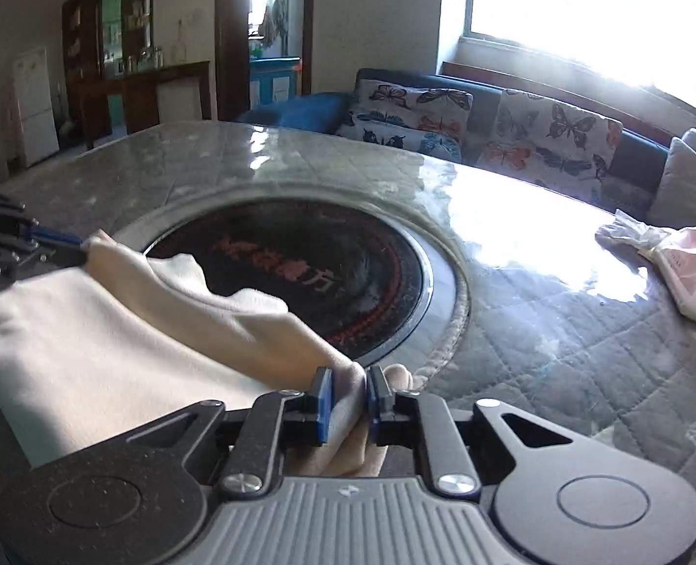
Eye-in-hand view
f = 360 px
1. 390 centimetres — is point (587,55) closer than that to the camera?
Yes
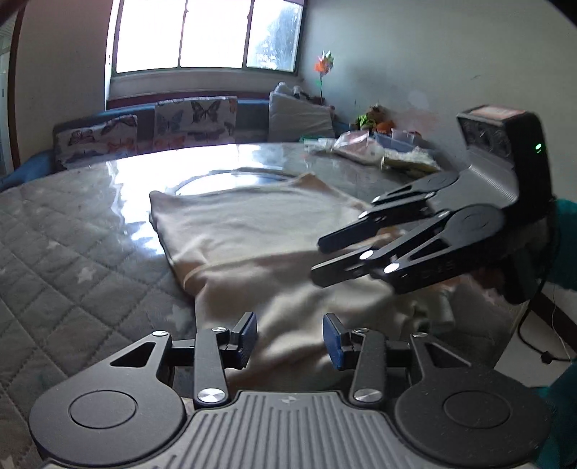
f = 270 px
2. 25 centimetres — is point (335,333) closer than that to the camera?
Yes
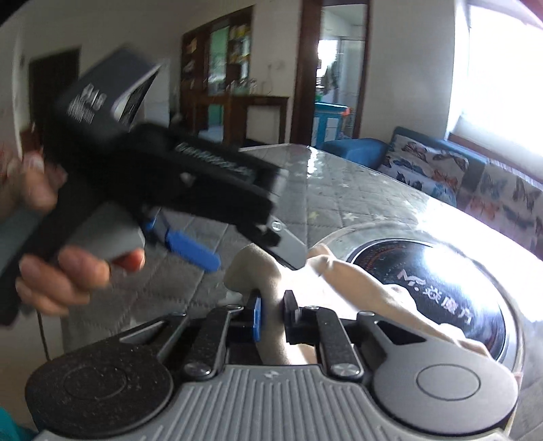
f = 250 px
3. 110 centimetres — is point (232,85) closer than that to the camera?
No
